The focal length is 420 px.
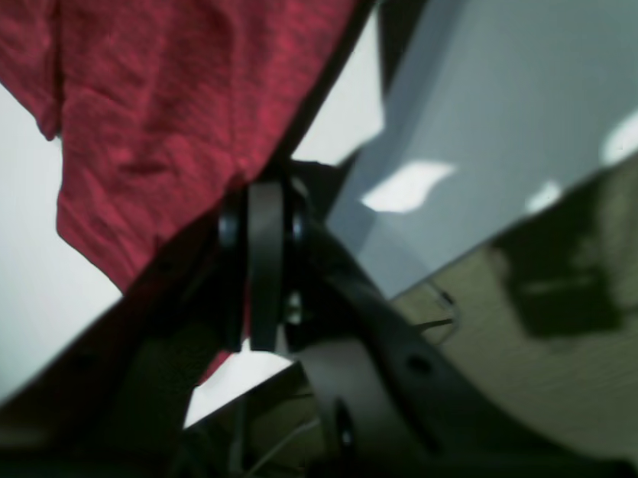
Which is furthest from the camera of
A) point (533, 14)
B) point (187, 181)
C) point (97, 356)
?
point (187, 181)

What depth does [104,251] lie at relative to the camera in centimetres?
19.4

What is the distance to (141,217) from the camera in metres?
0.175

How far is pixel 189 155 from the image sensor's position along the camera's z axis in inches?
5.97

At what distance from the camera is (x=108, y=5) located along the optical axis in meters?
0.141

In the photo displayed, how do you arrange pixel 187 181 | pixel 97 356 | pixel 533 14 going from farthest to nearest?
pixel 187 181 → pixel 533 14 → pixel 97 356

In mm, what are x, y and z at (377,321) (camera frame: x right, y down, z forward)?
(10, 14, 72)

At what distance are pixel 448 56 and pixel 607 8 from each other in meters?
0.031

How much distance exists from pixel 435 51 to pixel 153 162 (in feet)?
0.363

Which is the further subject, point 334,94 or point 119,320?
point 334,94

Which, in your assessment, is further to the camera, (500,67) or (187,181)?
(187,181)

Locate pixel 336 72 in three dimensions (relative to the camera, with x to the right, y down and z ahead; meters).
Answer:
(0.005, -0.047, 0.119)

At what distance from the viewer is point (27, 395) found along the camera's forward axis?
0.051 meters

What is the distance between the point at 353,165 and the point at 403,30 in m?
0.039

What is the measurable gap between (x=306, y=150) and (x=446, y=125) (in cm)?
4.2

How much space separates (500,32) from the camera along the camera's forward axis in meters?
0.099

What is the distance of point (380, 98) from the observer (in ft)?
0.384

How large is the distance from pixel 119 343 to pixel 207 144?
0.325ft

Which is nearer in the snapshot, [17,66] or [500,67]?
[500,67]

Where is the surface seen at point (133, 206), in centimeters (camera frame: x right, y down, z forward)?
(-8.3, -1.4, 17.5)

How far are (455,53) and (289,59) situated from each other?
42mm

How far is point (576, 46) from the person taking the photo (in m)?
0.095

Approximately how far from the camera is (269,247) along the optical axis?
0.095m
